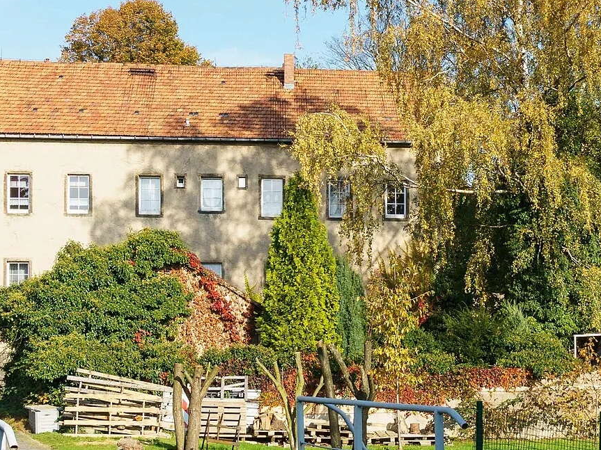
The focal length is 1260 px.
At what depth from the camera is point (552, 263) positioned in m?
28.3

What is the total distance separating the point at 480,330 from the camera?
2874 centimetres

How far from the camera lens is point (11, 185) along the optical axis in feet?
128

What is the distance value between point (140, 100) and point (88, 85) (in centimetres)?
186

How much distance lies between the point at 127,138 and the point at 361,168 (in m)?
13.3

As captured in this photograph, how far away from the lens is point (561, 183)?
26564mm

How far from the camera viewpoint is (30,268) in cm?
3929

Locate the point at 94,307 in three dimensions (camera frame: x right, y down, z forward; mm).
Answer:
(-4832, 1927, 30327)

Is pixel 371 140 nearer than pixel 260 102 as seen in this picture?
Yes

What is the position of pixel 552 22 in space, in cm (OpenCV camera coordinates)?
(534, -429, 2633)

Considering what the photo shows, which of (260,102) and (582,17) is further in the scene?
(260,102)

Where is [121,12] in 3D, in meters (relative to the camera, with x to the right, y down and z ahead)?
(-8.17, -9.72, 57.87)

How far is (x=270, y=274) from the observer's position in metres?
31.7

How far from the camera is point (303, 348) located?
3127 cm

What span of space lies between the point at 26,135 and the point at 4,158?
0.99 meters

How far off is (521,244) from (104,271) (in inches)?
393

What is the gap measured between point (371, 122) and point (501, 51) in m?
4.12

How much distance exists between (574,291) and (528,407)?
11.0 feet

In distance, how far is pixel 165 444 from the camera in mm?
24765

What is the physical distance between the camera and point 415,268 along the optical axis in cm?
2882
